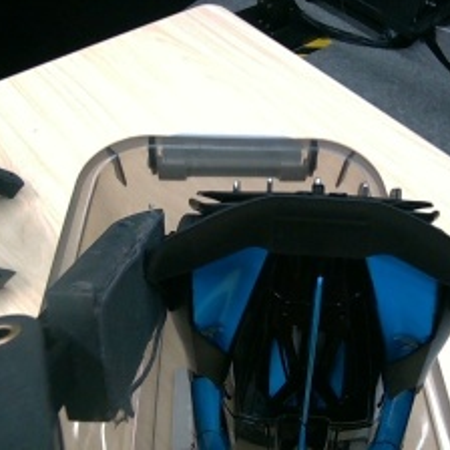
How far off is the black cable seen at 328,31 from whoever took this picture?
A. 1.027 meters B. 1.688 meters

B

